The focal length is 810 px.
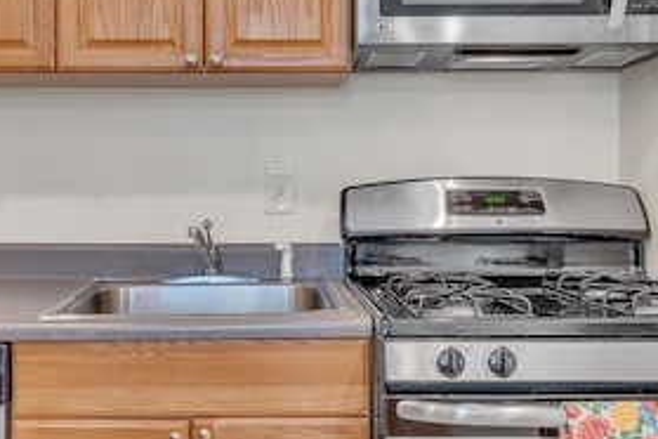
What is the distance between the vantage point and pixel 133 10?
1.81 m

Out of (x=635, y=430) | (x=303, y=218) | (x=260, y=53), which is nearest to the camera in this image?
(x=635, y=430)

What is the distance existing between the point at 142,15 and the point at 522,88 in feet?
3.45

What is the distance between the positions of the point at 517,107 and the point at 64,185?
125 cm

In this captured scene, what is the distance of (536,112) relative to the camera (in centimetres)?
225

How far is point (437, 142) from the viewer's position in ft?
7.31

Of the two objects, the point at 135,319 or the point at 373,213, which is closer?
the point at 135,319

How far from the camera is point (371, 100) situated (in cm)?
221

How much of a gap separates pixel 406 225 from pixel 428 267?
12cm

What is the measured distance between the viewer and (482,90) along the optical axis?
7.31ft

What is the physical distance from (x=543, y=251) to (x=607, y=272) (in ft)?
0.53

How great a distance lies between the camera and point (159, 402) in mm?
1537

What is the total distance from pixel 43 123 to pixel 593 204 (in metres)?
1.47

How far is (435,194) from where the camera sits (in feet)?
7.01

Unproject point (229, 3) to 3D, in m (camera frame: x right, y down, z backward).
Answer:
(-0.23, -0.50, -1.83)

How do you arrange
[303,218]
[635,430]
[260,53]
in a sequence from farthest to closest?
[303,218] → [260,53] → [635,430]

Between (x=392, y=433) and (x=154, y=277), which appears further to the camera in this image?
(x=154, y=277)

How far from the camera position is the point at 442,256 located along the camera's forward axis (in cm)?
214

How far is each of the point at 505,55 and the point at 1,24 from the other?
120cm

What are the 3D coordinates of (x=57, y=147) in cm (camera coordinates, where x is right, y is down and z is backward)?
(-74, -20, -215)

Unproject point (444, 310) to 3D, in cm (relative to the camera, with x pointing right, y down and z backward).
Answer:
(22, 17, -159)

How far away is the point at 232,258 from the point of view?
7.05 feet

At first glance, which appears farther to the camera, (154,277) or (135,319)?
(154,277)
